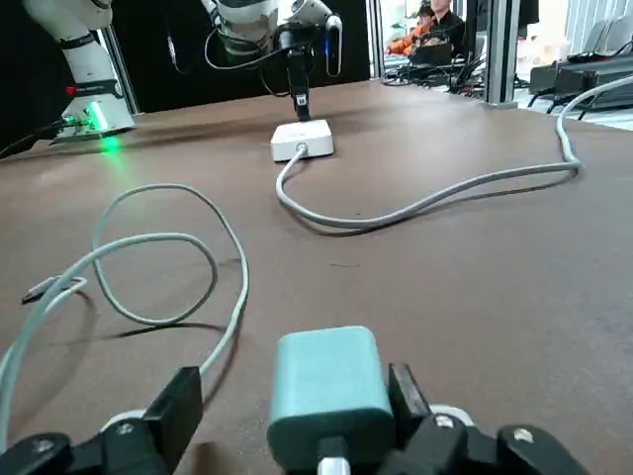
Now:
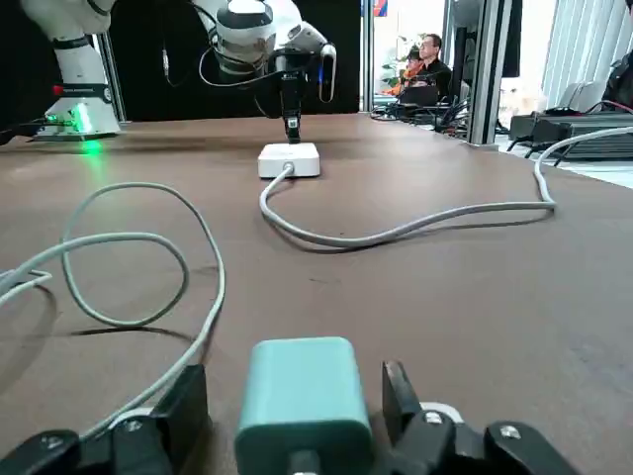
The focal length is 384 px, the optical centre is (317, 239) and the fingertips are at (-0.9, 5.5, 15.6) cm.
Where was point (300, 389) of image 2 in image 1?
[324, 380]
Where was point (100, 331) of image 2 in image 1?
[139, 331]
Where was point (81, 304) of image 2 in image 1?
[116, 306]
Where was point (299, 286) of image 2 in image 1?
[320, 272]
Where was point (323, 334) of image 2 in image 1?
[344, 324]
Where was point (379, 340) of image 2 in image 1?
[400, 323]
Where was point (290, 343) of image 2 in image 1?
[311, 335]
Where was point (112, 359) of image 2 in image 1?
[152, 357]
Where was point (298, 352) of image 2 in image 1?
[320, 344]
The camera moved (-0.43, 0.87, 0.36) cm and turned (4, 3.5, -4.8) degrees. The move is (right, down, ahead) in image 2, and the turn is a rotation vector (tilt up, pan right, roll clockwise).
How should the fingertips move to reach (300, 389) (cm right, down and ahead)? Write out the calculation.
In image 1: (324, 380)
Lens distortion: small
Corrected for the turn = (324, 380) rotated by (-4, -3.5, 4.8) degrees = (287, 411)
Parallax in y = 411 - 389 = 22 px
Pixels from centre = 411 - 239 = 172 px
Depth = (focal length · move down - pixels from centre · move ahead) / parallax = (384 · 0.87 - 172 · 0.36) / 22 = (334.08 - 61.92) / 22 = 272.16 / 22 = 12.4 cm
Right of the camera = (x - centre x) · depth / focal length = (300 - 317) · 12.4 / 384 = -0.5 cm
Down from the camera = (y - centre y) · depth / focal length = (389 - 239) · 12.4 / 384 = 4.8 cm
From the fingertips = (right, down, depth) - fingertips = (-0.5, 4.8, 12.4) - (-0.9, 5.5, 15.6) = (0.4, -0.7, -3.2) cm
Would closing now pinch that exact spot? maybe
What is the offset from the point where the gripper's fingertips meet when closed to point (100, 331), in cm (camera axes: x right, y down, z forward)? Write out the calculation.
In image 1: (139, 331)
Lens distortion: small
Corrected for the turn = (139, 331) rotated by (-4, -3.5, 4.8) degrees = (97, 346)
Parallax in y = 346 - 331 = 15 px
Pixels from centre = 346 - 239 = 107 px
Depth = (focal length · move down - pixels from centre · move ahead) / parallax = (384 · 0.87 - 107 · 0.36) / 15 = (334.08 - 38.52) / 15 = 295.56 / 15 = 19.7 cm
Right of the camera ≈ -11.3 cm
Down from the camera ≈ 4.8 cm
From the fingertips = (right, down, depth) - fingertips = (-11.3, 4.8, 19.7) - (-0.9, 5.5, 15.6) = (-10.4, -0.7, 4.1) cm
Would closing now pinch that exact spot? no
